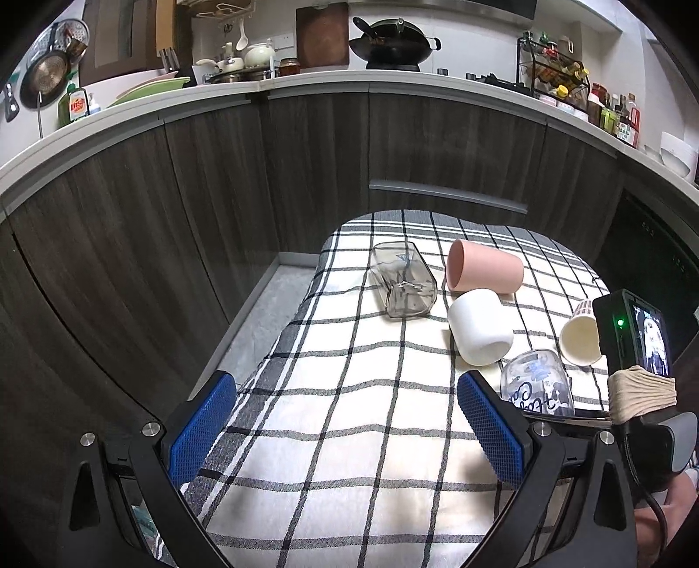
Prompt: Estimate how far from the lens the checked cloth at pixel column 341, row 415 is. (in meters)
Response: 0.234 m

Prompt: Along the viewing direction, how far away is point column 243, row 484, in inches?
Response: 6.9 in

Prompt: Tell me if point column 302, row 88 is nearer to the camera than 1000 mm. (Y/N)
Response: Y

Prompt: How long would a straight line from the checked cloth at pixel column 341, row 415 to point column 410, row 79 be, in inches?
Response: 32.9 in

